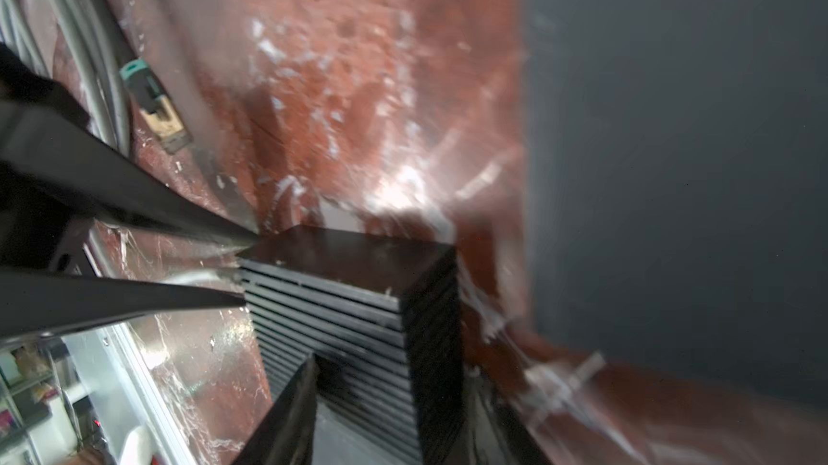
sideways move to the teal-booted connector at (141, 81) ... left 10.5 centimeters
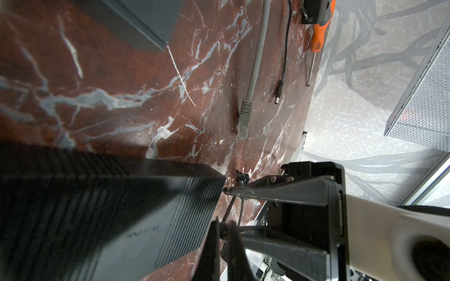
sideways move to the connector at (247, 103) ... right 2.7 centimeters
